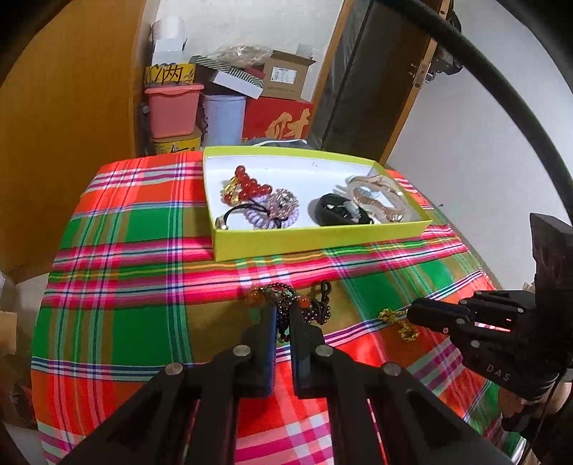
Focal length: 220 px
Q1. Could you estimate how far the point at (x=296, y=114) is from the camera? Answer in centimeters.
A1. 101.0

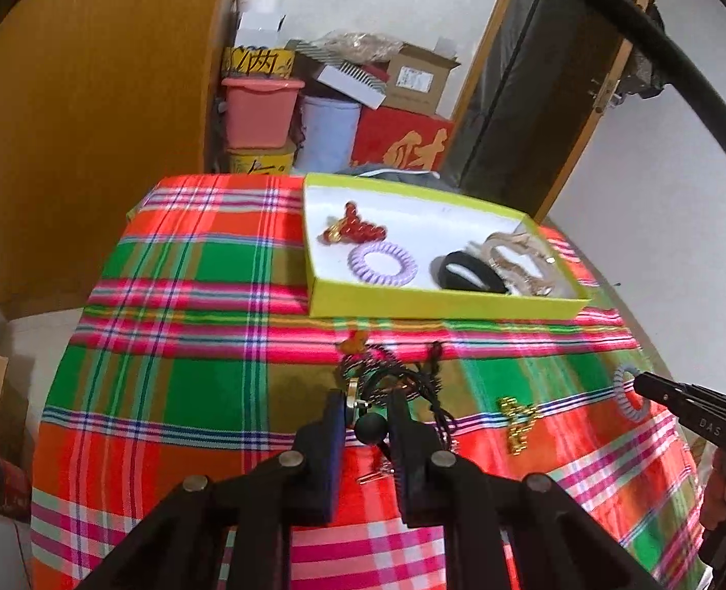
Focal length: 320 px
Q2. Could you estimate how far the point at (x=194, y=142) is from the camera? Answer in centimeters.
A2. 51.4

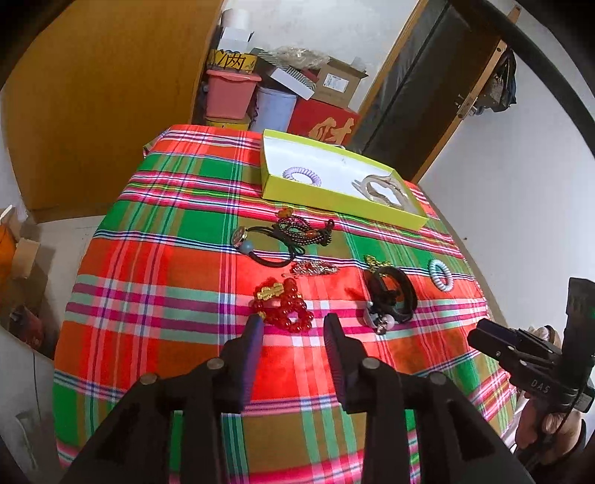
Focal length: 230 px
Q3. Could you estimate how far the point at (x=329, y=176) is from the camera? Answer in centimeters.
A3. 35.5

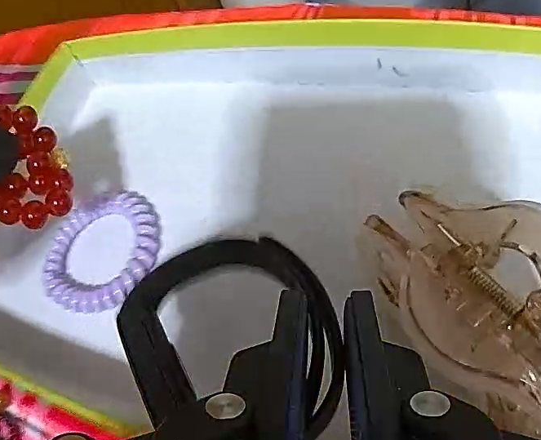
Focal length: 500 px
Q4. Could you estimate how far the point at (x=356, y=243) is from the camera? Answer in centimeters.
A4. 16.9

